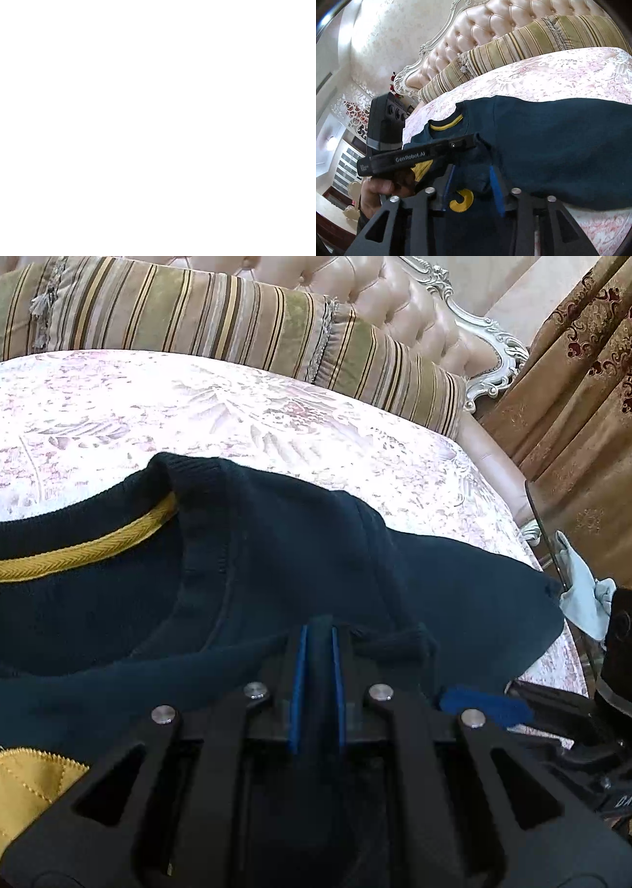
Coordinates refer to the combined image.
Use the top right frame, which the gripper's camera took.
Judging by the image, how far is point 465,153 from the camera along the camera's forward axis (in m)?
0.17

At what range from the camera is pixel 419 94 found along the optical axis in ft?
3.05

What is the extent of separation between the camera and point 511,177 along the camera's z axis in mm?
119

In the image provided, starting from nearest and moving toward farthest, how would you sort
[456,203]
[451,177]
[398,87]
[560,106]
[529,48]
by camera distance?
[451,177] < [560,106] < [456,203] < [529,48] < [398,87]

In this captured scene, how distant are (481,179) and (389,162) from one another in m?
0.10

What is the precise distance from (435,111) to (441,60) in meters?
0.61

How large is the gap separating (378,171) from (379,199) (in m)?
0.07

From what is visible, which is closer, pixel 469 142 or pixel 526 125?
pixel 526 125

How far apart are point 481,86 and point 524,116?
20.5 cm

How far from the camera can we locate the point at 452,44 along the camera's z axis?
655 mm

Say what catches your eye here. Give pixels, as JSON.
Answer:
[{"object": "tufted pink headboard", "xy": [474, 25]}]

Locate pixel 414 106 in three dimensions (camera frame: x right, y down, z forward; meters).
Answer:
(-0.799, -0.422, 1.515)

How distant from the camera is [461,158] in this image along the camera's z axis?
17.2 cm

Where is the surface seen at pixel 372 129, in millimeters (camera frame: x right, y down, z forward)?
(-125, -9, 116)

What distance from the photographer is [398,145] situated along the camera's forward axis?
16.6 cm

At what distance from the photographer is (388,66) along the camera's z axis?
117.4 centimetres

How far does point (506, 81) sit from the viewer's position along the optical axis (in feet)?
0.83

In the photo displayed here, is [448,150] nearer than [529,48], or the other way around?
[448,150]
